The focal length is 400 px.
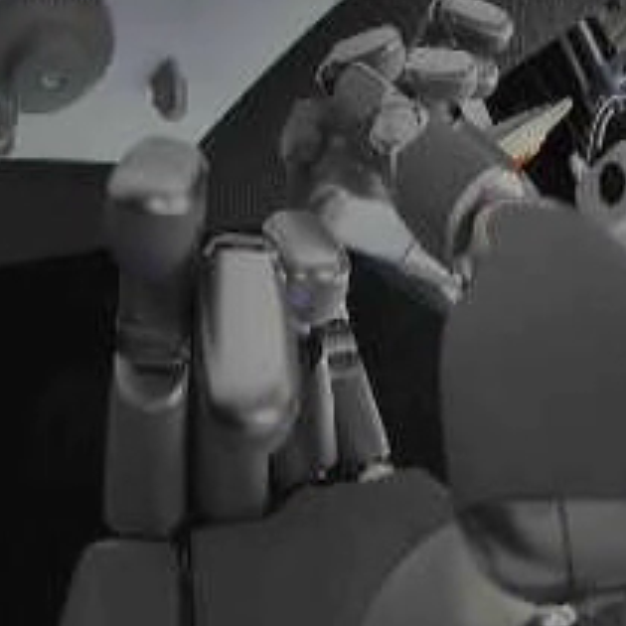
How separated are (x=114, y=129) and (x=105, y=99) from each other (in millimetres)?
31

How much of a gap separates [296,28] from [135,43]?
0.342 ft

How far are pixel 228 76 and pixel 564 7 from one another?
434 mm

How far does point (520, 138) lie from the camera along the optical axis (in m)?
1.204

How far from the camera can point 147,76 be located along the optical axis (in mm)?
204

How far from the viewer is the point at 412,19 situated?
282mm

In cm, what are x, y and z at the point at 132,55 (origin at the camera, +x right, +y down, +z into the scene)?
(-9.8, -10.2, 18.4)

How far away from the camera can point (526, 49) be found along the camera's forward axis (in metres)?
0.456

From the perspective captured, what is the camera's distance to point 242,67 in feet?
0.801

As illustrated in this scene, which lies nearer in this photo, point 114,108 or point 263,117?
point 114,108

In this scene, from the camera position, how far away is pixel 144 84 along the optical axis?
0.210 meters

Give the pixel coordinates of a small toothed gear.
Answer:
(49,46)

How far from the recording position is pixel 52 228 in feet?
0.958

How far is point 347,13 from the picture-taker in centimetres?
24.4

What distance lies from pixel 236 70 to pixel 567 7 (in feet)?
1.415

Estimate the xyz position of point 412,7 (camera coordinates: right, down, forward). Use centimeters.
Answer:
(7.2, -19.0, 26.8)
